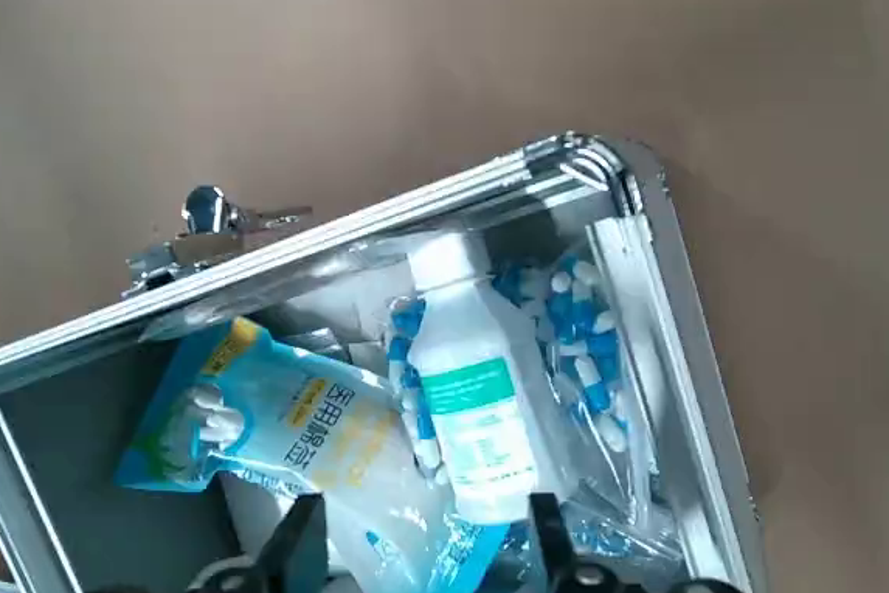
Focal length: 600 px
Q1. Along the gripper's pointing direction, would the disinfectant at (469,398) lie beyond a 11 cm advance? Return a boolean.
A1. False

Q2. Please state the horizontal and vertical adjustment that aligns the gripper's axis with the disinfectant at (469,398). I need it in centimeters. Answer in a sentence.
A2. To line the gripper up with the disinfectant at (469,398), it should move 1.1 cm to the right and 1.8 cm up.

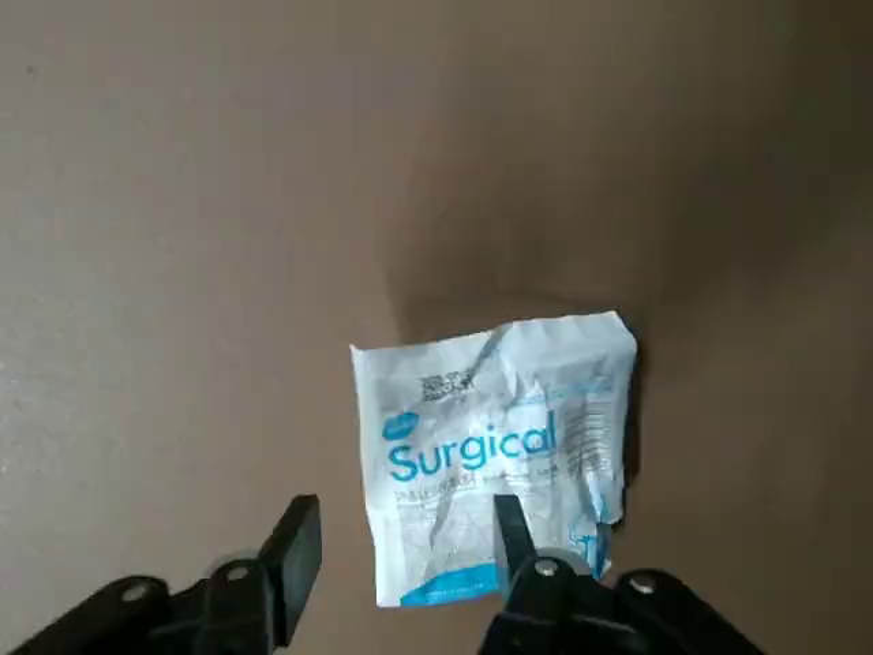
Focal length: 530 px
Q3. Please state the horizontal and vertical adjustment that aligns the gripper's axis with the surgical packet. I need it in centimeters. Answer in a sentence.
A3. To line the gripper up with the surgical packet, it should move 2.6 cm to the right and 1.6 cm up.

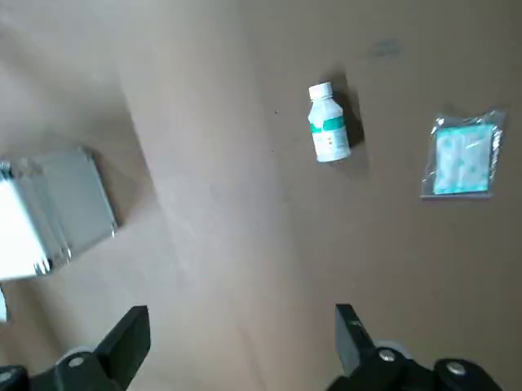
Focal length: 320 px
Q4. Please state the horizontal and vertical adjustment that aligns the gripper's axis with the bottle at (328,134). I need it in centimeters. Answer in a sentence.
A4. To line the gripper up with the bottle at (328,134), it should move 9.3 cm to the right and 10.5 cm up.

